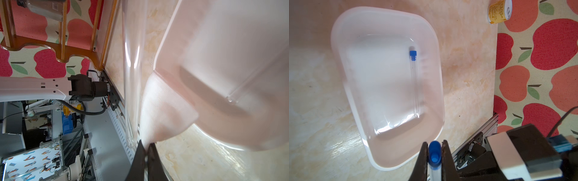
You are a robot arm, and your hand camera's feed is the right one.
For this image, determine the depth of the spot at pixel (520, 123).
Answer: 57.1 centimeters
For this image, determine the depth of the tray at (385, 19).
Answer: 15.4 centimeters
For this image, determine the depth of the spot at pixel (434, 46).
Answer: 20.6 centimeters
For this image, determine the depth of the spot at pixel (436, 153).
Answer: 8.2 centimeters
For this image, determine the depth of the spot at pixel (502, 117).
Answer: 64.2 centimeters
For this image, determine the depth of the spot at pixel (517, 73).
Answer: 53.7 centimeters
